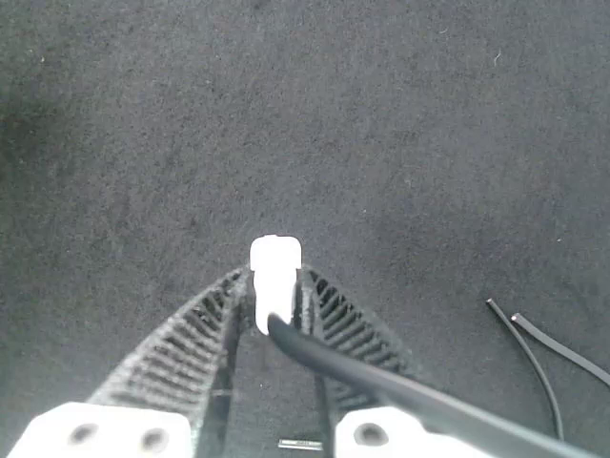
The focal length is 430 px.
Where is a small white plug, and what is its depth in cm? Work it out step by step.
Position in the image: (275, 254)
Opposite edges: (254, 284), (295, 284)
Span in pixels = 295 - 254 = 41 px
Physical span ≈ 1.2 cm
Depth = focal length × physical span / span in pixels = 430 × 1.2 / 41 = 12.6 cm
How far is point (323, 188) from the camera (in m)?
0.217
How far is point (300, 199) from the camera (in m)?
0.216
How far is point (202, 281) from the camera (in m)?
0.213
